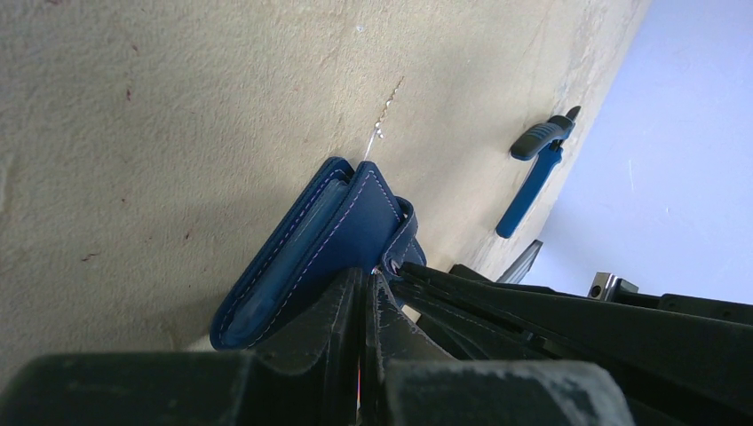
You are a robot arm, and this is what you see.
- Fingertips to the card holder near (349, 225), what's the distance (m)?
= 0.024
